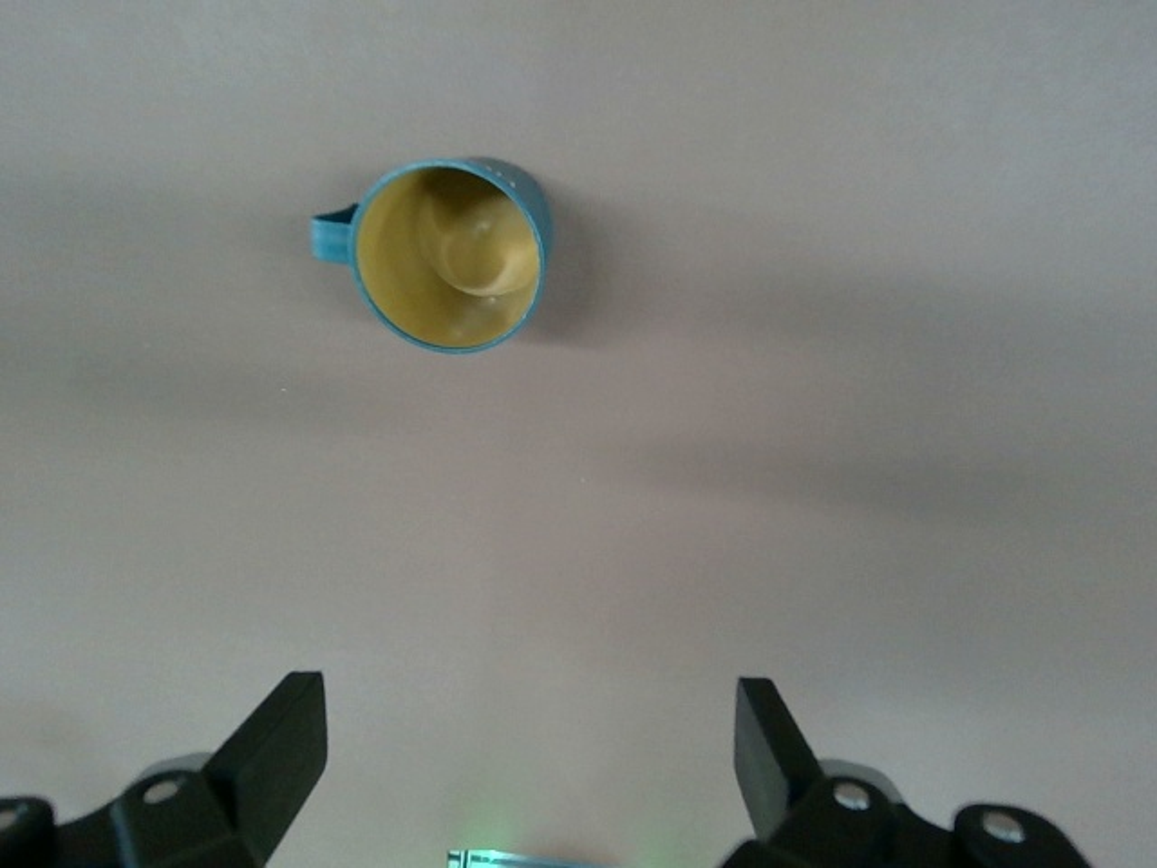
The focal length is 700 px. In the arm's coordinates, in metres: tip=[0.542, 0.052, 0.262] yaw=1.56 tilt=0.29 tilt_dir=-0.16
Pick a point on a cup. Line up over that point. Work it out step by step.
Cup: at (449, 255)
Where the gripper would land: (578, 357)
Gap right in the picture ≈ -0.072 m
Gap up in the picture ≈ 0.059 m
Picture right, in the arm's axes = (cos(yaw), sin(yaw)) = (cos(1.56), sin(1.56)) = (0.011, 1.000)
Picture up, in the arm's axes = (-sin(yaw), cos(yaw)) = (-1.000, 0.011)
Move = gap right × picture right + gap up × picture up = -0.072 × (0.011, 1.000) + 0.059 × (-1.000, 0.011) = (-0.060, -0.071) m
Target = tip + move = (0.542, 0.052) + (-0.060, -0.071) = (0.482, -0.019) m
Length of the move = √((-0.060)² + (-0.071)²) = 0.093 m
Lined up before moving (within 0.02 m)? 0.093 ≥ 0.02, so no
